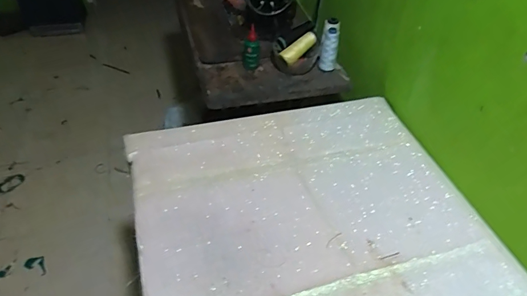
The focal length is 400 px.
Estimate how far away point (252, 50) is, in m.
1.027
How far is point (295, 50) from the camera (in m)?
1.030
